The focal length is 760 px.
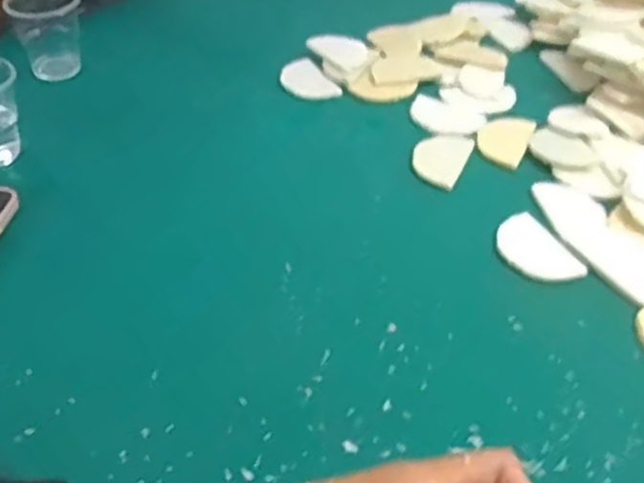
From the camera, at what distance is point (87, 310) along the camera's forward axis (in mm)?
512

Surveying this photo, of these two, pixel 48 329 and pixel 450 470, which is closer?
pixel 450 470

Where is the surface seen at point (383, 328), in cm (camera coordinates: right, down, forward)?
(4.0, 5.7, 49.9)

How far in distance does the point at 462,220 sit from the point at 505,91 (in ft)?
0.634

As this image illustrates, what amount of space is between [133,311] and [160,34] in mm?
399

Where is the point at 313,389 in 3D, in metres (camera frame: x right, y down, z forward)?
(-0.005, 0.090, 0.462)

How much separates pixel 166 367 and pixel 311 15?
50.8 centimetres

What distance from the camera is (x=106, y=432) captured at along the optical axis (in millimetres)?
431

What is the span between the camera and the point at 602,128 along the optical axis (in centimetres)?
65.2

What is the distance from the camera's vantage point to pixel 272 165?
0.642m

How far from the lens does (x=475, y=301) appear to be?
0.519 m

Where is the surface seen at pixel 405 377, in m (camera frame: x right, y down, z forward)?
(0.051, 0.084, 0.472)

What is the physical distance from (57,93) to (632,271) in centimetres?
53.0

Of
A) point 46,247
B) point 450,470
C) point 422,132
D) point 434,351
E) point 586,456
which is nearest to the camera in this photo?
point 450,470

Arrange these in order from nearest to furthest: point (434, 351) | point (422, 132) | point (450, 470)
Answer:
point (450, 470) < point (434, 351) < point (422, 132)

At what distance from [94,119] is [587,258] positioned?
446 mm

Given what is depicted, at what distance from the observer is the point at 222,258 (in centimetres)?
56.0

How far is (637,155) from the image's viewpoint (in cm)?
61.7

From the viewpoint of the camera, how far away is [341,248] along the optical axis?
0.559 meters

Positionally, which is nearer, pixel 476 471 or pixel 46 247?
pixel 476 471

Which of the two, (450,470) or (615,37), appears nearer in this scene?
(450,470)

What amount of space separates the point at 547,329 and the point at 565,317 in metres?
0.017

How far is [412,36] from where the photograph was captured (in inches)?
30.46
